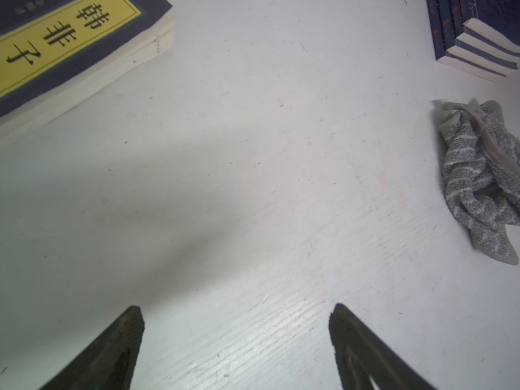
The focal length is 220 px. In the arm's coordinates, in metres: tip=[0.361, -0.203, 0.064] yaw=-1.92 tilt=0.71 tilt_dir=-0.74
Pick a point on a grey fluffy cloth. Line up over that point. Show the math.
Grey fluffy cloth: at (492, 171)
Where the gripper would land: (212, 287)
Error right in the picture ≈ 0.284 m
Error up in the picture ≈ 0.092 m
Picture right, in the arm's axes = (cos(yaw), sin(yaw)) = (cos(-1.92), sin(-1.92)) = (-0.342, -0.940)
Picture up, in the arm's axes = (-sin(yaw), cos(yaw)) = (0.940, -0.342)
Move = error right · picture right + error up · picture up = 0.284 · (-0.342, -0.940) + 0.092 · (0.940, -0.342) = (-0.011, -0.298) m
New position = tip + move = (0.361, -0.203) + (-0.011, -0.298) = (0.350, -0.501) m
Distance to move = √((-0.011)² + (-0.298)²) = 0.298 m
Lined up already (within 0.02 m)? 0.298 ≥ 0.02, so no
